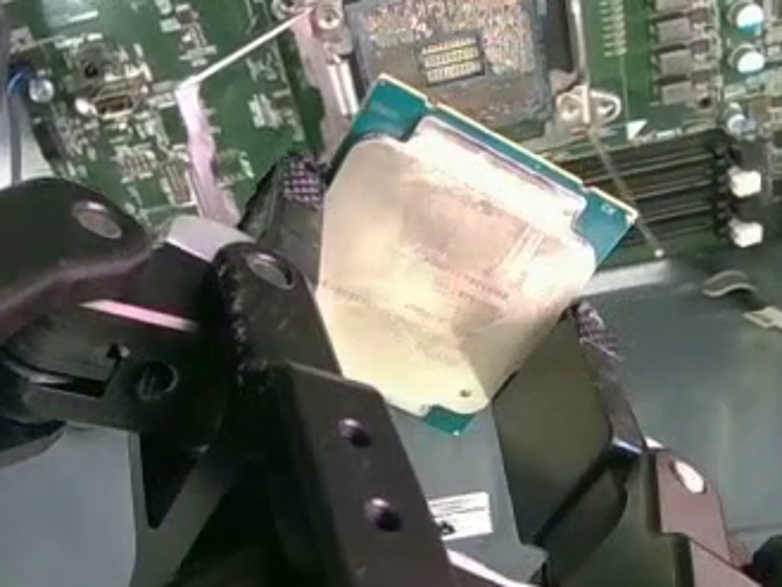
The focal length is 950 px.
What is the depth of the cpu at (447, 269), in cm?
15.2
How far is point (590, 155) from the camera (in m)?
0.321
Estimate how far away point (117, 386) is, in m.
0.104
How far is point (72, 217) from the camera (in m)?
0.101
